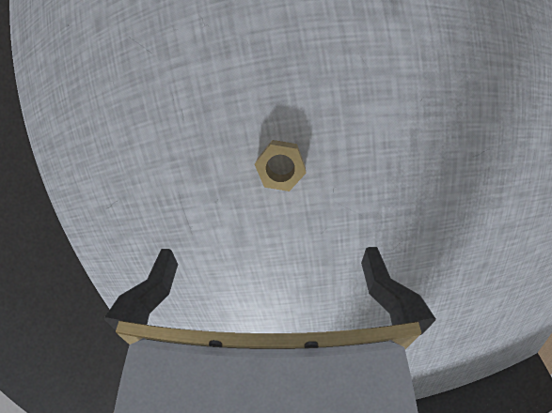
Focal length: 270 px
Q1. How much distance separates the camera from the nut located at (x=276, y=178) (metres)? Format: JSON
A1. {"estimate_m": 0.196}

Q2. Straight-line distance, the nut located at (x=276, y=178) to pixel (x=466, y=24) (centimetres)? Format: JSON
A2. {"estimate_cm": 20.3}

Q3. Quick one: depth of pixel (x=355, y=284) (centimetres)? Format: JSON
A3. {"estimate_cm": 25.0}

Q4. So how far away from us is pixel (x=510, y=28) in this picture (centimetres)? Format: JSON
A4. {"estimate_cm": 13.0}

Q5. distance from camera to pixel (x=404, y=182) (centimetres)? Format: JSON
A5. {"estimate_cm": 20.2}

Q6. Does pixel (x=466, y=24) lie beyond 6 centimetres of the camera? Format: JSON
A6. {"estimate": true}

